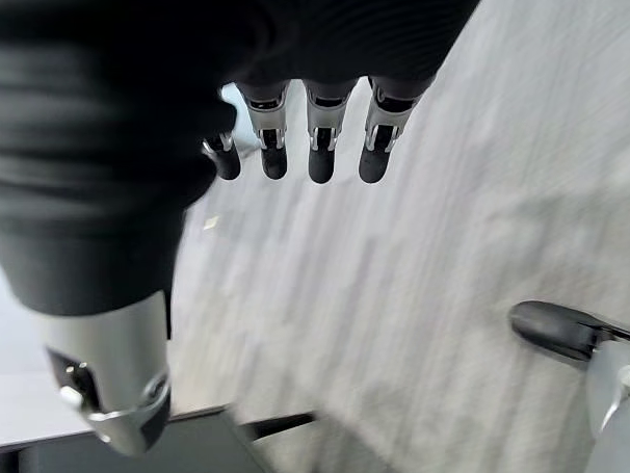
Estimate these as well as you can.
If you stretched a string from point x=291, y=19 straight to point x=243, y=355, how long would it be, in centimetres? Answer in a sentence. I'd say 118 cm.
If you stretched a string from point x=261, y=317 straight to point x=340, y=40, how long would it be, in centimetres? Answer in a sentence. I'd say 109 cm.
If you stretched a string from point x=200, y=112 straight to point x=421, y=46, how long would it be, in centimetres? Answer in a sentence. I'd say 6 cm.
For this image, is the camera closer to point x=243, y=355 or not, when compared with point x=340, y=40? no
